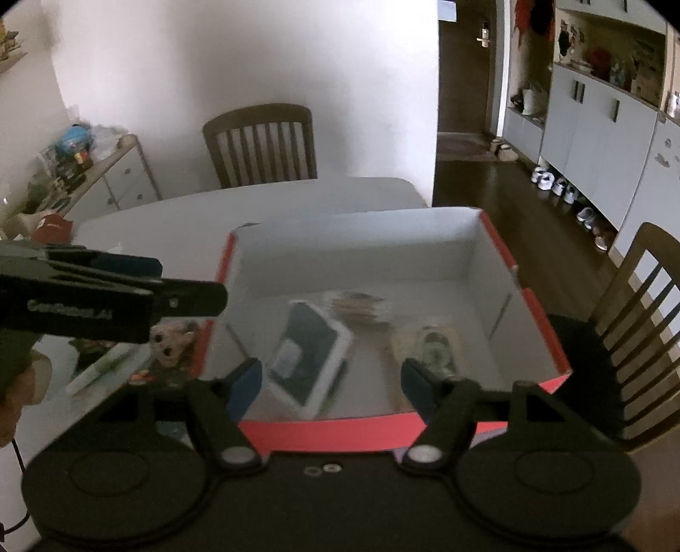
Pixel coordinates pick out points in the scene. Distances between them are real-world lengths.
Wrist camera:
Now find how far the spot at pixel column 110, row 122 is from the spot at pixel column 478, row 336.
157.3cm
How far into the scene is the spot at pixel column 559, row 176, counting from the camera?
185.1cm
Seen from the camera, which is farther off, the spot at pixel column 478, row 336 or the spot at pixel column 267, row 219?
the spot at pixel column 267, row 219
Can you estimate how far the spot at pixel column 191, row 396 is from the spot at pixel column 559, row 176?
265.2cm
